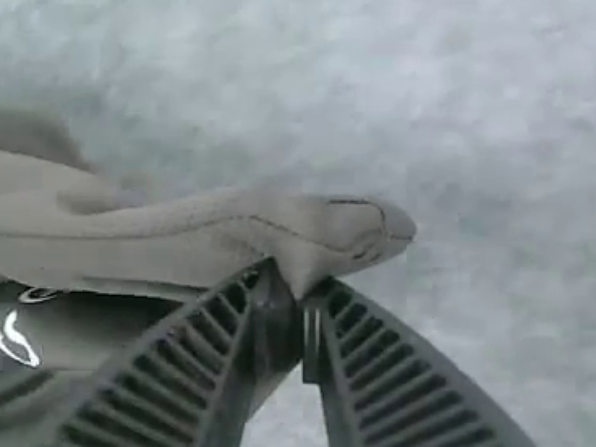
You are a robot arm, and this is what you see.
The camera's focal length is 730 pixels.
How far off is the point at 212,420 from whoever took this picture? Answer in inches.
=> Close to 3.8 inches.
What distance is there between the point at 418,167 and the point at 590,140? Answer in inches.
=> Straight line: 2.9 inches.
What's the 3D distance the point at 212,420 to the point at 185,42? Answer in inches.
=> It comes to 8.4 inches.
